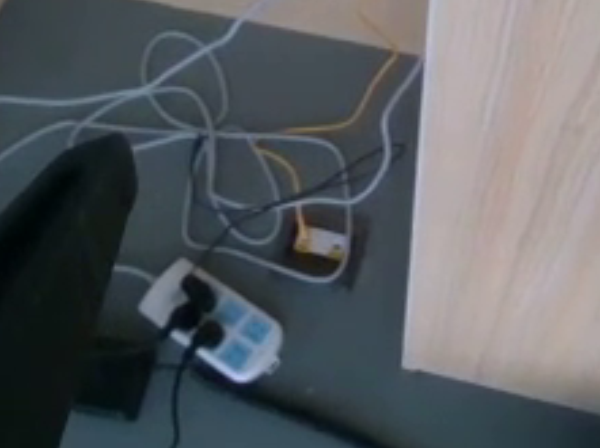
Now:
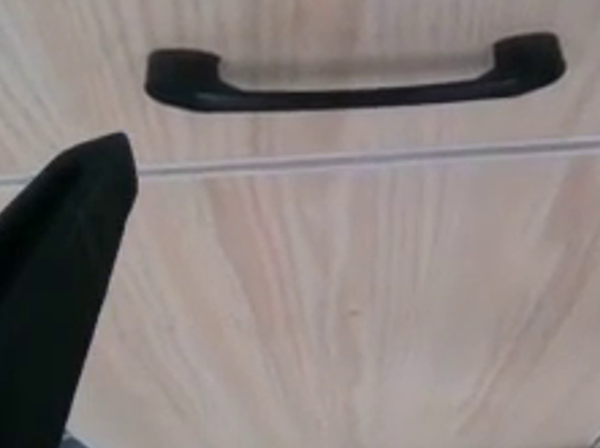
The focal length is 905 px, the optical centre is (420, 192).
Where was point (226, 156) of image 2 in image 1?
out of view
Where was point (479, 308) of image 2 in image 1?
out of view
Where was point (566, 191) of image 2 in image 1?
out of view
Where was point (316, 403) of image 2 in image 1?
out of view
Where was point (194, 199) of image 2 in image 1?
out of view
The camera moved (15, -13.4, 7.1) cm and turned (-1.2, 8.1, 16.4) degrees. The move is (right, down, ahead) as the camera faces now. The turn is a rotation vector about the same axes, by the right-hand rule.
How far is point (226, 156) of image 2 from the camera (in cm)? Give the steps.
Same point in image 1: out of view, so can't triangulate
Depth ≈ 32.1 cm
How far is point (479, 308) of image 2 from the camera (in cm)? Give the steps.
Same point in image 1: out of view, so can't triangulate
Depth ≈ 48.9 cm
